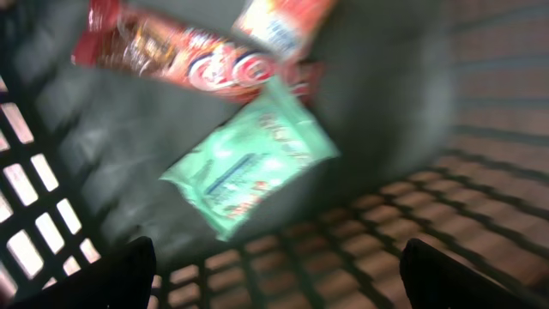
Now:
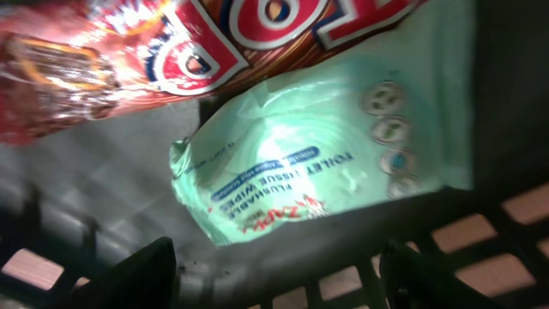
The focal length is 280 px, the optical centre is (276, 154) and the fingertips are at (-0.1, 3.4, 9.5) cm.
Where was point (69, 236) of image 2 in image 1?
[72, 164]
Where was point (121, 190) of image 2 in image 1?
[138, 142]
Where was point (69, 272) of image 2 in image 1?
[59, 189]
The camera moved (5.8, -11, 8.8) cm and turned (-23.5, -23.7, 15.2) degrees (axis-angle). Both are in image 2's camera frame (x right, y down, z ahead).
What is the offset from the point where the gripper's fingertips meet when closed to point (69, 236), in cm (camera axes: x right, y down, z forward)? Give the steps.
Match in image 1: (72, 164)
Lens distortion: small
With the camera's turn undone = (72, 164) rotated by (23.5, 23.7, -15.2) degrees = (204, 86)
Parallax in y = 86 - 236 = -150 px
Pixels from centre = 86 - 154 = -68 px
Depth = (focal length * move down - pixels from centre * move ahead) / parallax = (280 * (-11) - (-68) * 8.8) / (-150) = (-3080 - (-598.4)) / (-150) = -2481.6 / (-150) = 16.5 cm
Right of the camera ~ -12.4 cm
Down from the camera ~ 4.9 cm
From the fingertips = (right, down, depth) - fingertips = (-12.4, 4.9, 16.5) - (-0.1, 3.4, 9.5) = (-12.3, 1.5, 7.0) cm
If I closed now, would that point be between the fingertips? no
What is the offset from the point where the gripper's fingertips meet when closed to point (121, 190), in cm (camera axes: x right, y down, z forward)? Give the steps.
Match in image 1: (138, 142)
Lens distortion: small
With the camera's turn undone = (138, 142) rotated by (23.5, 23.7, -15.2) degrees = (245, 48)
Parallax in y = 48 - 190 = -142 px
Pixels from centre = 48 - 154 = -106 px
Depth = (focal length * move down - pixels from centre * move ahead) / parallax = (280 * (-11) - (-106) * 8.8) / (-142) = (-3080 - (-932.8)) / (-142) = -2147.2 / (-142) = 15.1 cm
Right of the camera = (x - centre x) * depth / focal length = (121 - 276) * 15.1 / 280 = -8.4 cm
Down from the camera = (y - centre y) * depth / focal length = (190 - 154) * 15.1 / 280 = 1.9 cm
From the fingertips = (right, down, depth) - fingertips = (-8.4, 1.9, 15.1) - (-0.1, 3.4, 9.5) = (-8.3, -1.5, 5.6) cm
If I closed now, would that point be between the fingertips? no
